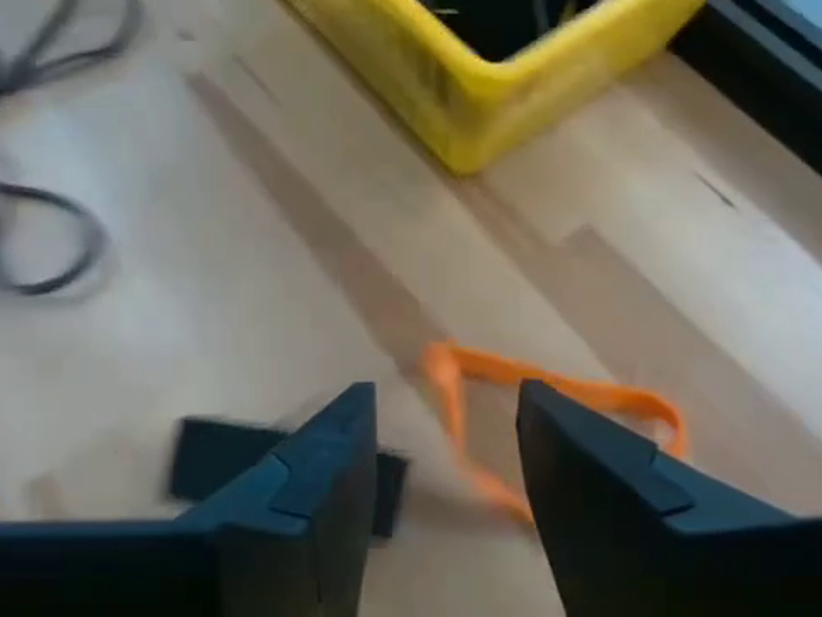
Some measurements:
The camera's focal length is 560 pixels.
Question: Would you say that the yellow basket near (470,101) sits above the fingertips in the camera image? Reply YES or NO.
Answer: YES

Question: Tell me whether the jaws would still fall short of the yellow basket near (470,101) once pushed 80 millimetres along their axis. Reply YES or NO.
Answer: NO

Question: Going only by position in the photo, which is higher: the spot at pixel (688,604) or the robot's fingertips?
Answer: the robot's fingertips

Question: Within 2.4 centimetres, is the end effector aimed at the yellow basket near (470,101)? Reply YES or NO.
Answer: NO

